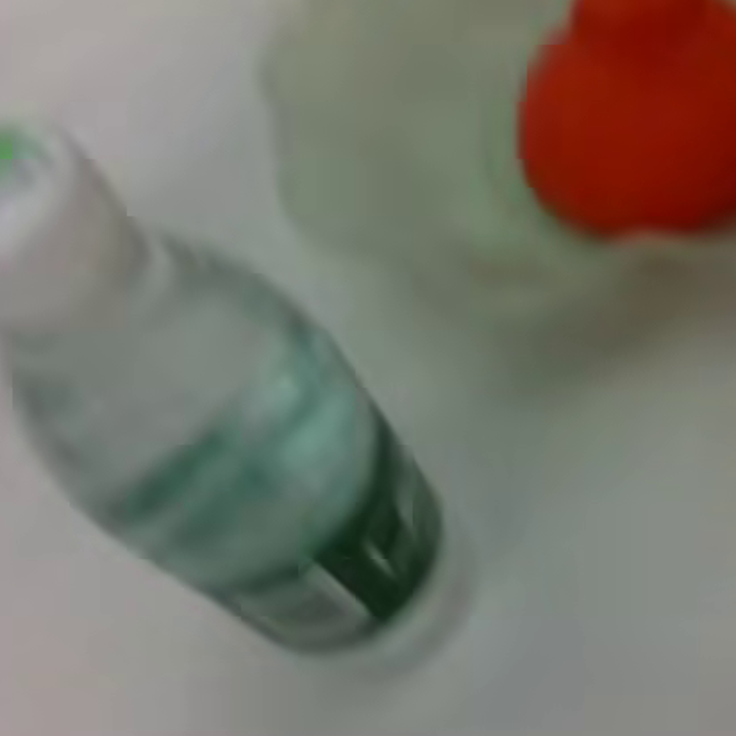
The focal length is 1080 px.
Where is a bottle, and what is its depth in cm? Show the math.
Position in the image: (222, 468)
Opposite edges: (65, 491), (254, 271)
Size in pixels = sqrt((254 - 65)**2 + (491 - 271)**2) = 290 px
Real size ~ 5.4 cm
Depth = focal length * real size / size in pixels = 1080 * 5.4 / 290 = 20.1 cm
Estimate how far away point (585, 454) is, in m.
0.310
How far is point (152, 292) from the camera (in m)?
0.186
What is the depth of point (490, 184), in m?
0.370
